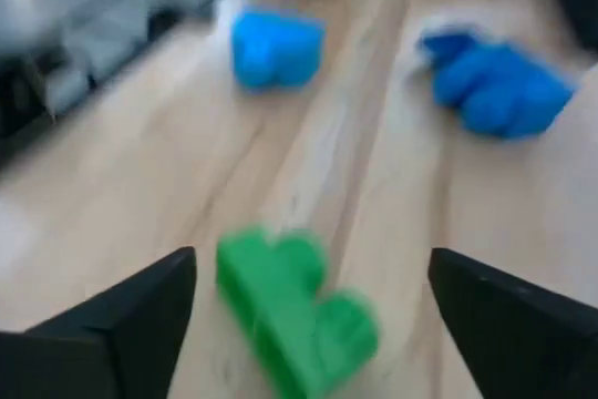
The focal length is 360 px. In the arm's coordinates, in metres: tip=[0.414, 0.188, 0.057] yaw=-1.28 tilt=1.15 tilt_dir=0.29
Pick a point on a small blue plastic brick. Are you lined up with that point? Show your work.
Small blue plastic brick: at (276, 39)
Going straight down, the gripper lands at: (312, 299)
Gap right in the picture ≈ -0.016 m
Gap up in the picture ≈ 0.184 m
Picture right, in the arm's axes = (cos(yaw), sin(yaw)) = (cos(-1.28), sin(-1.28)) = (0.287, -0.958)
Picture up, in the arm's axes = (-sin(yaw), cos(yaw)) = (0.958, 0.287)
Move = gap right × picture right + gap up × picture up = -0.016 × (0.287, -0.958) + 0.184 × (0.958, 0.287) = (0.172, 0.068) m
Goal = tip + move = (0.414, 0.188) + (0.172, 0.068) = (0.586, 0.256) m
Length of the move = √(0.172² + 0.068²) = 0.185 m
Lined up (within 0.02 m)? 0.185 ≥ 0.02, so no
